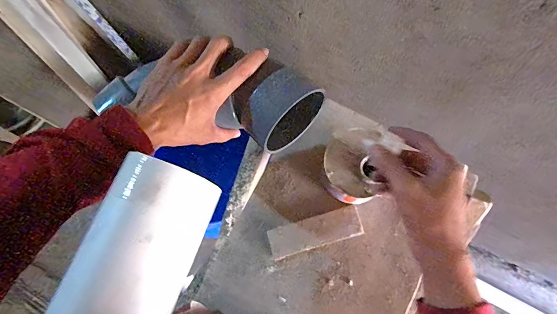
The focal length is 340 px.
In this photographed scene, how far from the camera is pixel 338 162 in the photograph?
0.47 metres

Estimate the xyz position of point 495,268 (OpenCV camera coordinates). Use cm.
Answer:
(136.9, 70.3, 212.2)

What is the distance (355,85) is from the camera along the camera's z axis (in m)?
0.98

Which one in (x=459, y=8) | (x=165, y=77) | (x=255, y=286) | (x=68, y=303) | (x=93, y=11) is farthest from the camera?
(x=93, y=11)

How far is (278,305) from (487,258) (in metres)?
2.10

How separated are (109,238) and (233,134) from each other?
202mm

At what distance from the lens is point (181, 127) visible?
35.3 cm

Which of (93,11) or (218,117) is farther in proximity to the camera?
(93,11)

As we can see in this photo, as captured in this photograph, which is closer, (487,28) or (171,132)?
(171,132)

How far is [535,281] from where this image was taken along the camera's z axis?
2.12 m

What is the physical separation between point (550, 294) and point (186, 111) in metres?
2.73

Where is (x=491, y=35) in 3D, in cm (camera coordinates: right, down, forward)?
(41.0, -23.5, 64.7)

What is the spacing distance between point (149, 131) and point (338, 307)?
0.38 metres

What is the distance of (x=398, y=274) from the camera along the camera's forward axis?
519mm

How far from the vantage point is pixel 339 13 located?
80.3 centimetres

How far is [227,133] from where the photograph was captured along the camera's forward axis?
1.347 feet

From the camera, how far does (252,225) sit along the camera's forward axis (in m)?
0.54

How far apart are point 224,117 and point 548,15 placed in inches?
22.19

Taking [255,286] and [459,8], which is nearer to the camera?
[255,286]

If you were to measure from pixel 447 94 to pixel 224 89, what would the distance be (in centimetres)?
67.2

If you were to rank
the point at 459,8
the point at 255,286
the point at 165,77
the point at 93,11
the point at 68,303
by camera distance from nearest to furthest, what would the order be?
the point at 68,303, the point at 165,77, the point at 255,286, the point at 459,8, the point at 93,11

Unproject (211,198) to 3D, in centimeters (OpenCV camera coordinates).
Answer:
(-6.2, 3.8, 30.8)

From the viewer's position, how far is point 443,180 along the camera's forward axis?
312 mm
